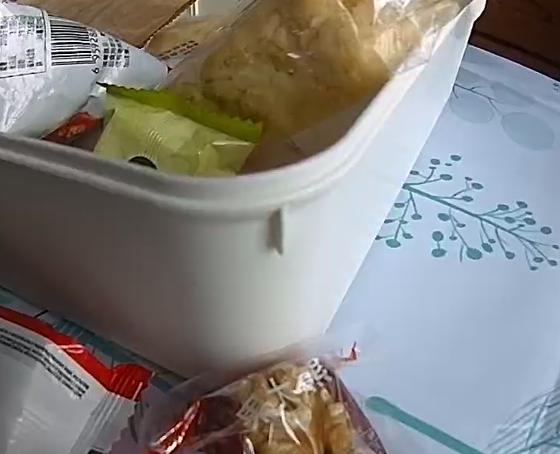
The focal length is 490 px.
### How far from the worktop near [548, 308] is the white printed packet near [24, 62]? Answer in cm.
19.2

### I want to know how far the spot at [32, 404] is from the camera. Answer in cm.
9.3

### Pick the nearer of the green packet near [168, 141] and the worktop near [548, 308].
green packet

### Say the depth of the spot at [270, 360]. Answer in cm.
11.1

### the depth at the white printed packet near [24, 62]? Answer in cm.
12.5

### How far away from the viewer does the white tub near [159, 244] sit? Answer in cm.
7.9

### Can you tell how far the spot at [133, 301] is from the camera? Answer in cm.
10.4

